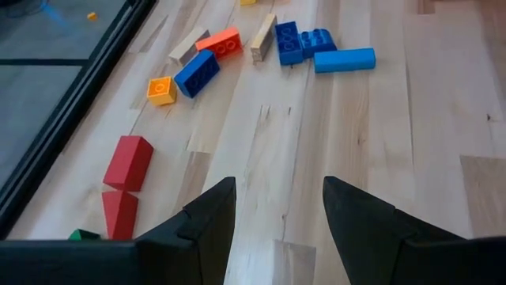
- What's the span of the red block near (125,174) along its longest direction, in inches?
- 2.5 inches.
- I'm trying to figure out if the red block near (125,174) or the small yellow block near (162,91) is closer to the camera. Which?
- The red block.
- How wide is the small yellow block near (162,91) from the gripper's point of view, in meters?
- 0.039 meters.
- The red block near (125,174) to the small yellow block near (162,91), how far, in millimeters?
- 129 millimeters.
